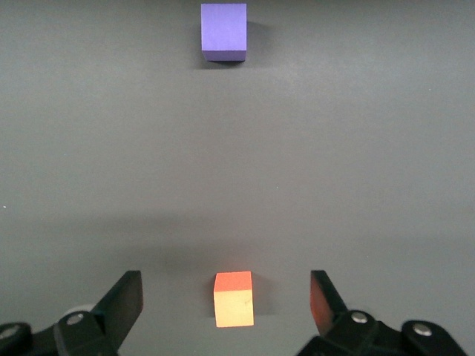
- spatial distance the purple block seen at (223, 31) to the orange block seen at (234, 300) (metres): 0.40
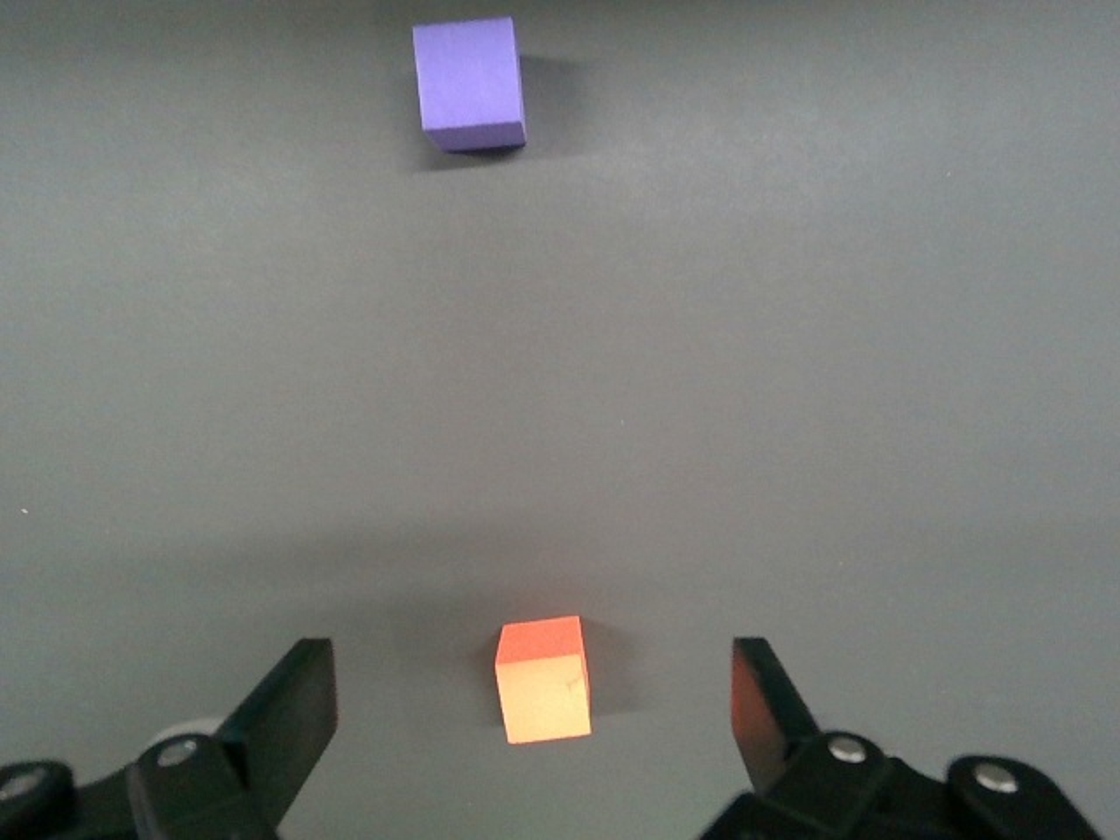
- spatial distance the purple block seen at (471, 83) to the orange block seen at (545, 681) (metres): 0.40
